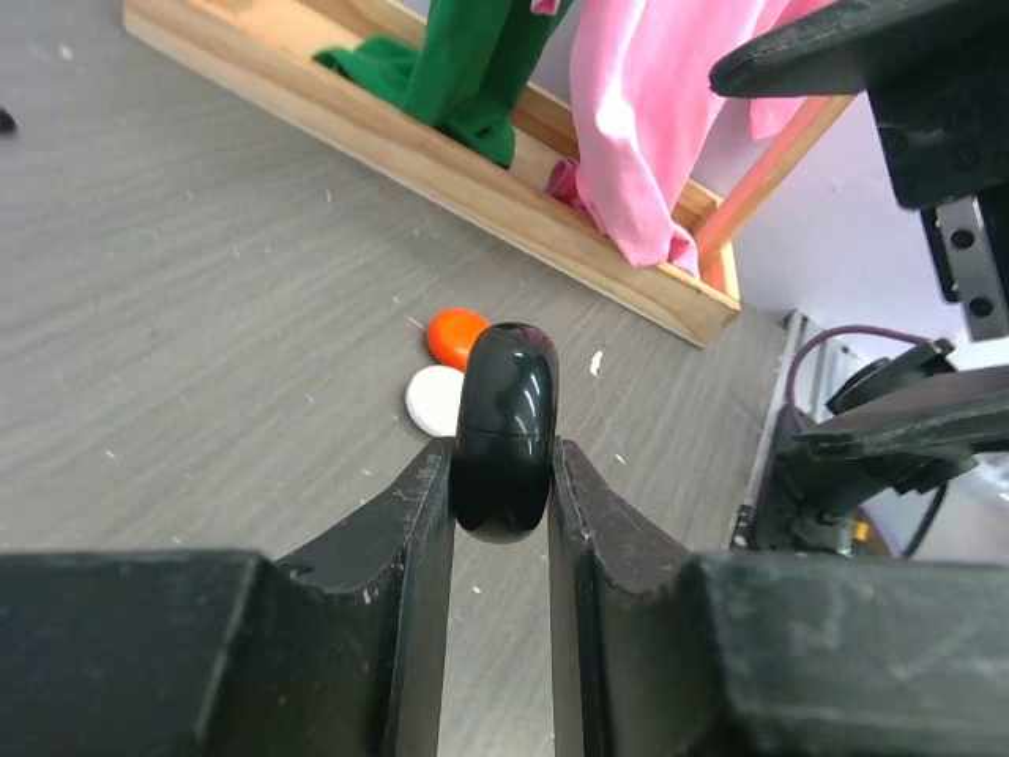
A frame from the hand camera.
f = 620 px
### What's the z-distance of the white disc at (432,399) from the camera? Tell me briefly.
Close to 37.1 centimetres.

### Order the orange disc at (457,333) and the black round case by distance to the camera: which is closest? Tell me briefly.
The black round case is the nearer one.

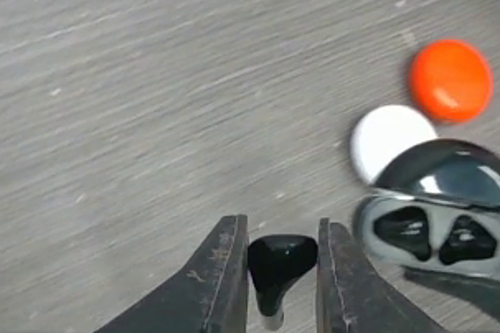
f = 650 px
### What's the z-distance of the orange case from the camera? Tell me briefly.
Close to 36.5 centimetres.

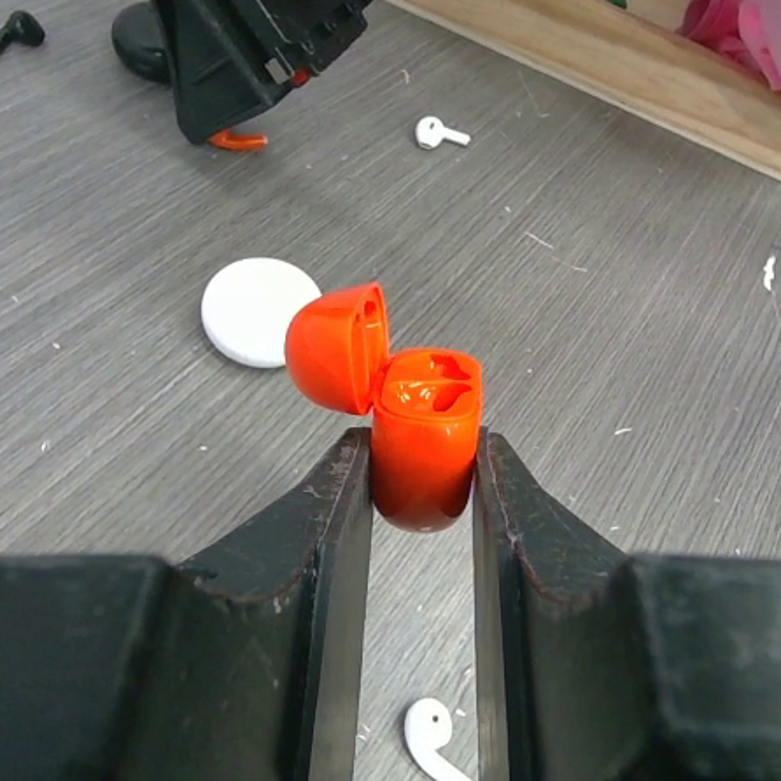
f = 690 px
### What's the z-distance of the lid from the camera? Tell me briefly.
Close to 12.5 centimetres.

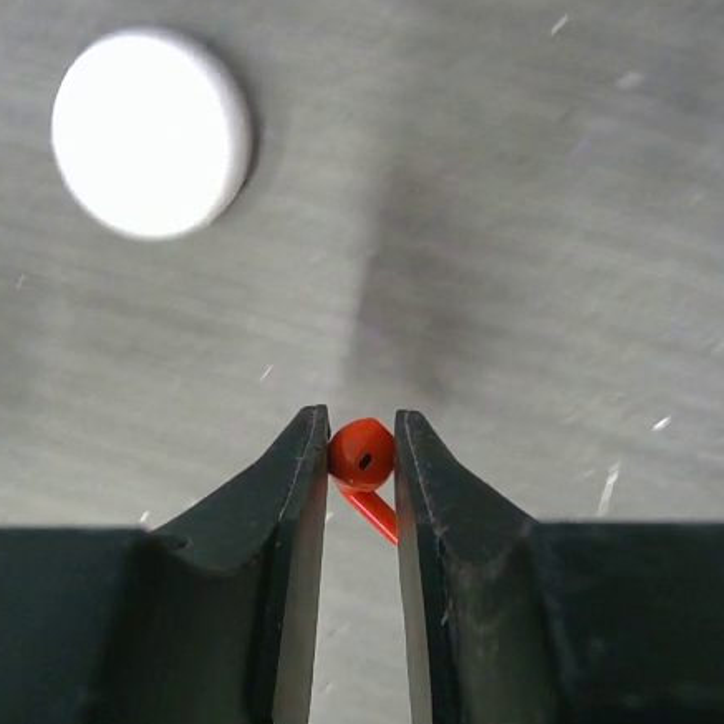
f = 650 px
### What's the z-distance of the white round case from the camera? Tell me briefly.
Close to 15.9 centimetres.

